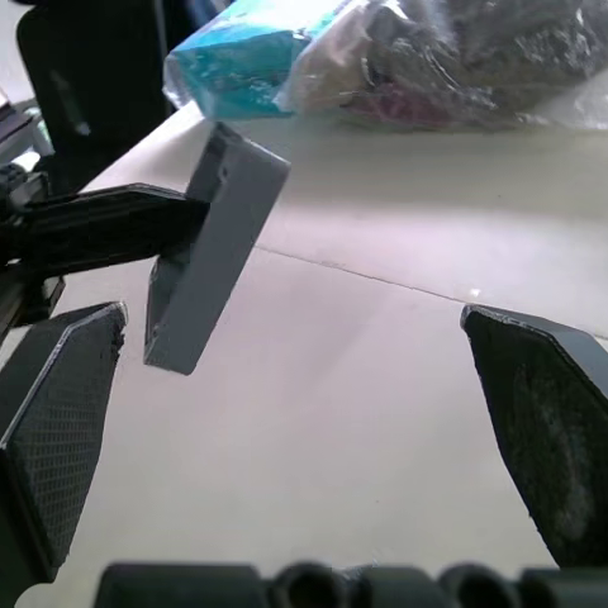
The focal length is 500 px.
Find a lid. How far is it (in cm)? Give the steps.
Pixel: (221, 246)
Edges: (148, 365), (255, 144)
Span in pixels = √((255 − 148)² + (365 − 144)²) = 246 px
True span ≈ 9.1 cm
Distance = focal length × true span / span in pixels = 500 × 9.1 / 246 = 18.5 cm
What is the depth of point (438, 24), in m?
0.355
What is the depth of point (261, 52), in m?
0.491
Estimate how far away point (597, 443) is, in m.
0.063
